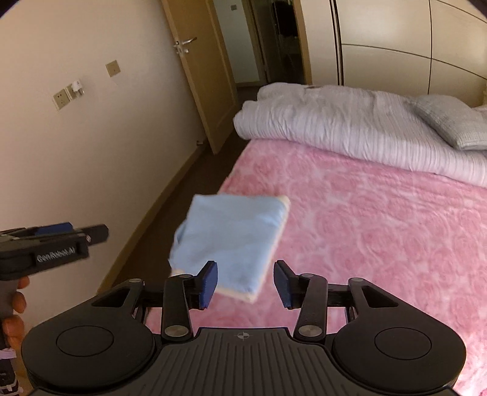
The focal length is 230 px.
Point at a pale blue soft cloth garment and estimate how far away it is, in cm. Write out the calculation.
Pixel: (236, 231)
Edge pixels: (185, 219), (273, 252)
Span in pixels = √((273 − 185)² + (252 − 219)²) = 94 px
Actual span ≈ 23.1 cm
Depth = focal length × actual span / span in pixels = 230 × 23.1 / 94 = 56.5 cm
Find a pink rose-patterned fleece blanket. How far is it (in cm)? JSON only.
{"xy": [411, 233], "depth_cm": 49.8}
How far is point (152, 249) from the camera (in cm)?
136.4
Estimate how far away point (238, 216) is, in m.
0.565
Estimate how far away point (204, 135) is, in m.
1.981
